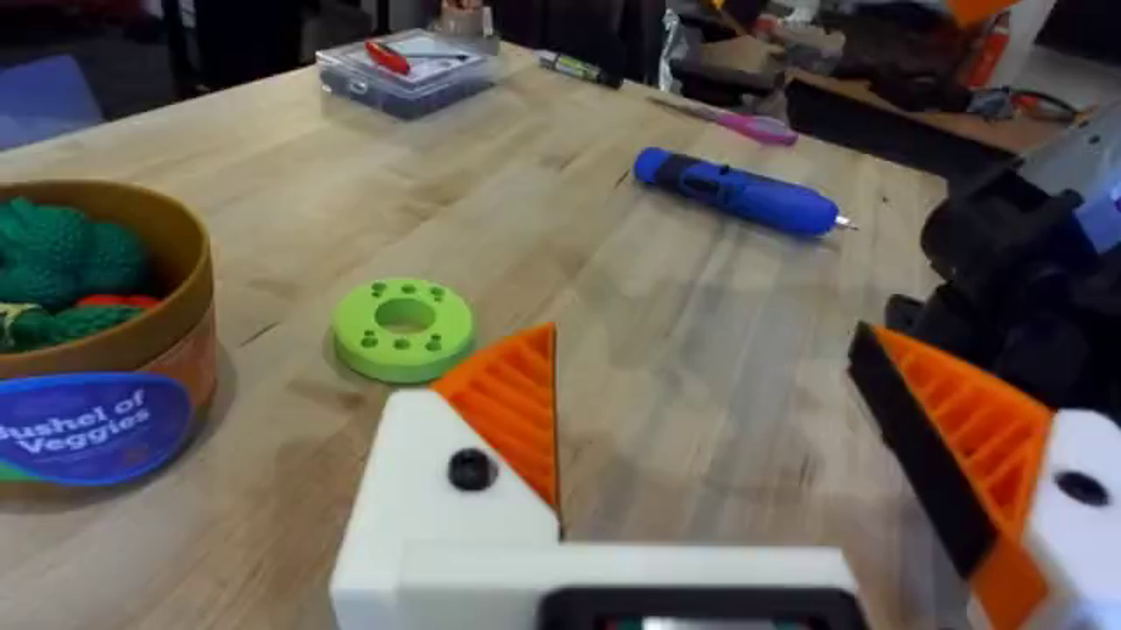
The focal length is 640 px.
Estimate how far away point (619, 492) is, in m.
0.348
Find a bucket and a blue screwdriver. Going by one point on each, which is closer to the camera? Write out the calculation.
Bucket: pixel (105, 350), depth ≈ 24.6 cm
Blue screwdriver: pixel (736, 189), depth ≈ 62.7 cm
Depths: 24.6 < 62.7
Closer: bucket
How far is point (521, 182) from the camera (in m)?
0.625
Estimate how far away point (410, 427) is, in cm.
15.9
